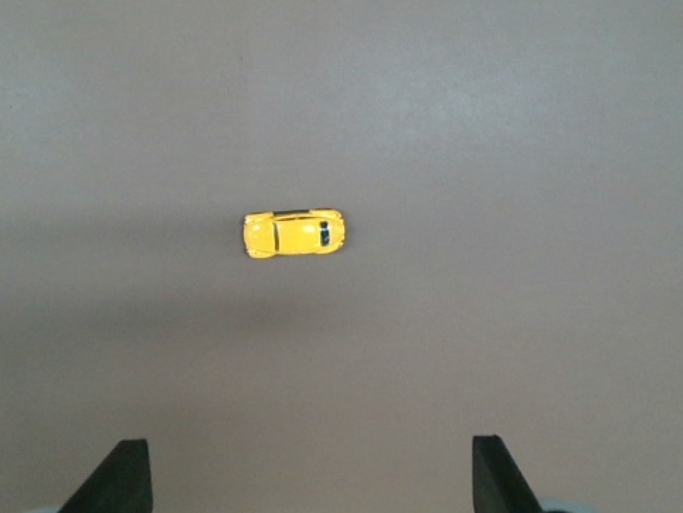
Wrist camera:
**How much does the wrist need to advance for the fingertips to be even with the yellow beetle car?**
39.5 cm

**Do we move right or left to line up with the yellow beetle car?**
Left

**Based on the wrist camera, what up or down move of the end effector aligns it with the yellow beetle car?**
Up by 2.7 cm

